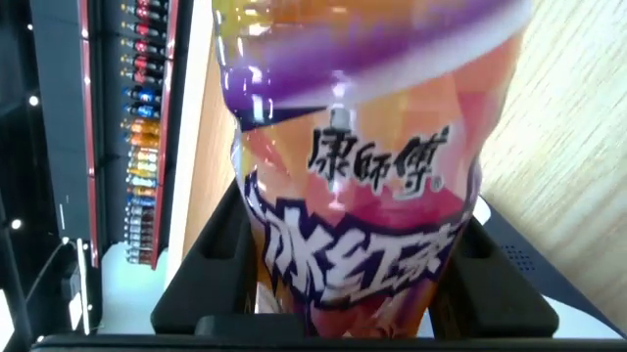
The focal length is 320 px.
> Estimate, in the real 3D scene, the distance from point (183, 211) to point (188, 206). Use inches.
About 0.3in.
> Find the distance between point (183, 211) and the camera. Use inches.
About 8.0in.
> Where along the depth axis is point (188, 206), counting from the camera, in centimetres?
About 20.0cm.
